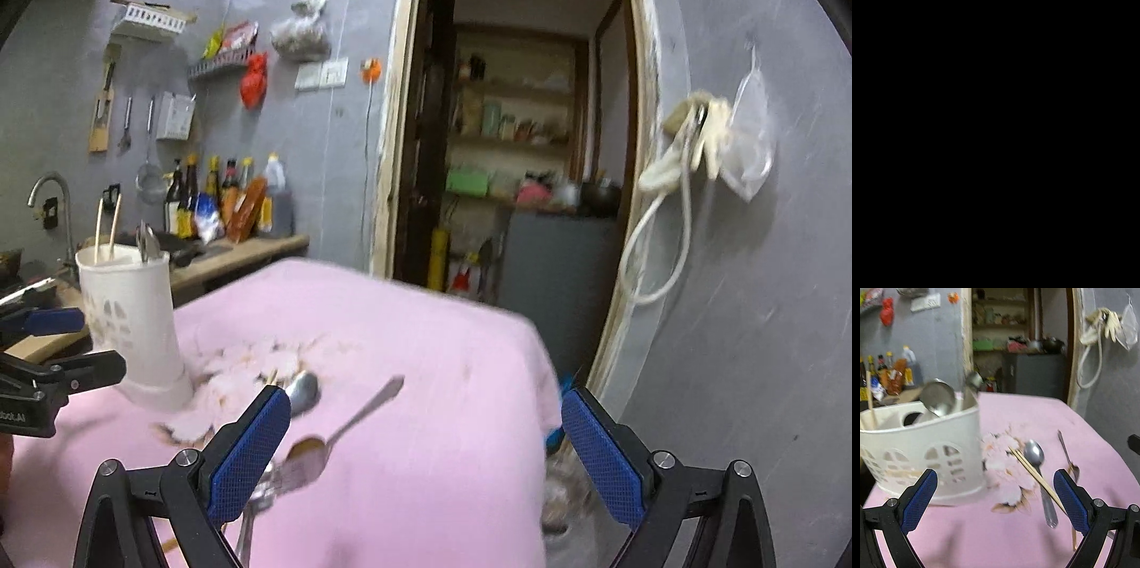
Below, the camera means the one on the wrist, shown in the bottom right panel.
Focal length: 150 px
Input: Estimate, in the real 3D scene, the distance from the large spoon seen at <1038, 471> to the point at <1059, 364>. (Unit: metres)
Output: 1.254
Input: Find the distance between the large spoon seen at <1038, 471> and the camera. (Unit: metres)
Output: 0.237
Input: Say the depth of the point at <1059, 364>. (Unit: metres)
Output: 1.199
Input: Tell me the distance from the viewpoint to the small spoon seen at <1069, 457>. (Unit: metres)
Output: 0.262
Input: So is the white utensil holder seen at <919, 452> further from the camera than 0.2m, would you say? Reply YES or NO.
Output: NO
Input: What distance separates the white utensil holder seen at <919, 452> from the small spoon seen at <1069, 457>, in metres?
Output: 0.251
